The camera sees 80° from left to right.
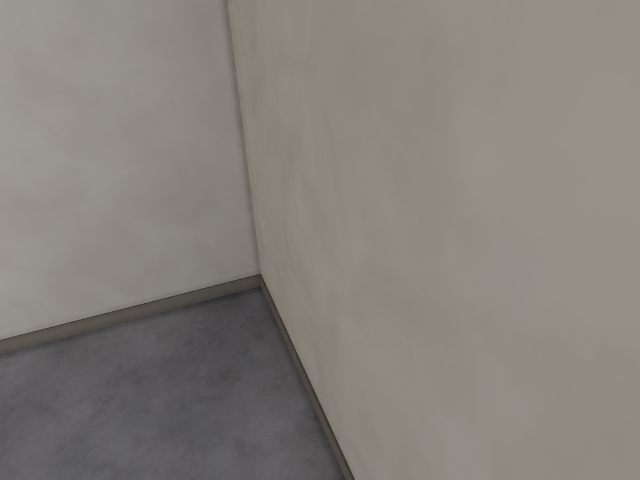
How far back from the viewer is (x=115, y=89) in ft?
5.246

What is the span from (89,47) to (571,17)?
1.708 meters

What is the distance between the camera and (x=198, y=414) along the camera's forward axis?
5.565ft

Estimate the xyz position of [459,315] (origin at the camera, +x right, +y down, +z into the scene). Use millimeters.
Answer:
(216, 117, 590)

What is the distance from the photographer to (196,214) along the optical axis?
2.023m

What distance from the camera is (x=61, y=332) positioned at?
2057mm

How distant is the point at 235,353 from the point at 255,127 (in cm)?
113.8

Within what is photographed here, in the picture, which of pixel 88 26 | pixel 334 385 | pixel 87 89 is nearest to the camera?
pixel 334 385

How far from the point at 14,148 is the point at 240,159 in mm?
936

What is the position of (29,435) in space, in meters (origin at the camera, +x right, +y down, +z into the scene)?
(-1.239, 0.834, 1.625)

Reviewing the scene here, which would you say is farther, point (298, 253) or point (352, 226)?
point (298, 253)

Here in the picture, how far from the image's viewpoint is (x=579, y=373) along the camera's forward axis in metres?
0.414

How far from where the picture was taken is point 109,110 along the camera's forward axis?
1629 millimetres

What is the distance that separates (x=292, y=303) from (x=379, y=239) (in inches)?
39.53

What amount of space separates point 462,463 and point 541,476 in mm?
198

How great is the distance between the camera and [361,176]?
2.614 ft

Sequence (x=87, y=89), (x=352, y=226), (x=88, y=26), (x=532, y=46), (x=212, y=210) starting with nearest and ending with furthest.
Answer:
(x=532, y=46), (x=352, y=226), (x=88, y=26), (x=87, y=89), (x=212, y=210)

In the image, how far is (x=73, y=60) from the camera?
4.910 feet

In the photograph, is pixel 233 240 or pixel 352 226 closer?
pixel 352 226

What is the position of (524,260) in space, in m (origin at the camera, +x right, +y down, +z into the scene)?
(0.241, 0.024, 0.450)

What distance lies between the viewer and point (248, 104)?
1651 mm

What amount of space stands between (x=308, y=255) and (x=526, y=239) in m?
0.905

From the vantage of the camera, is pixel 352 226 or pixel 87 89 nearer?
pixel 352 226
